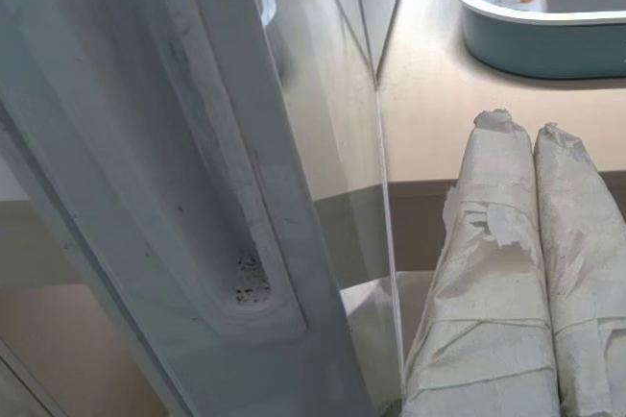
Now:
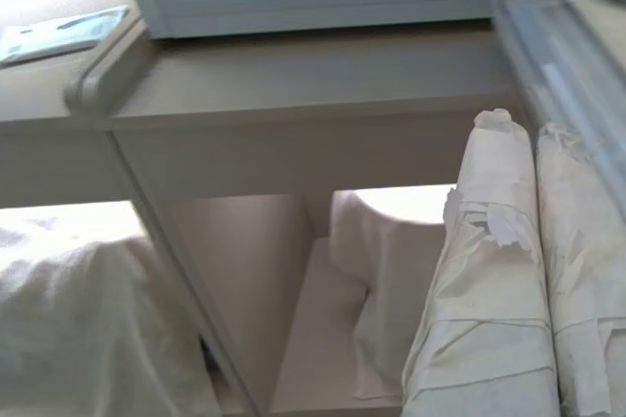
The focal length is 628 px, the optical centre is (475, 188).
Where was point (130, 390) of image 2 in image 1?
out of view
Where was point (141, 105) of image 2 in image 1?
out of view
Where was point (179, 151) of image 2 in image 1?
out of view
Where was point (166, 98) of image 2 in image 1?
out of view
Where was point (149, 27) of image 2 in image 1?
out of view
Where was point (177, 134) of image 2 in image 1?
out of view
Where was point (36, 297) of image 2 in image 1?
out of view
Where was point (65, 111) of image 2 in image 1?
out of view
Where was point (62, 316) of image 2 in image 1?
out of view
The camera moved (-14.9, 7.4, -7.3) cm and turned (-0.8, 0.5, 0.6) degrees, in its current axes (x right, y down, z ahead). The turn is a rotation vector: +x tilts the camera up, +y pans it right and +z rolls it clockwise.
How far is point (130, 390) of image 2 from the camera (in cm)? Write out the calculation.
Same point in image 1: out of view, so can't triangulate
Estimated depth ≈ 85.7 cm
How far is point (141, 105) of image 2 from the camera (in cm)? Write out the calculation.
Same point in image 1: out of view, so can't triangulate
Estimated depth ≈ 55.1 cm
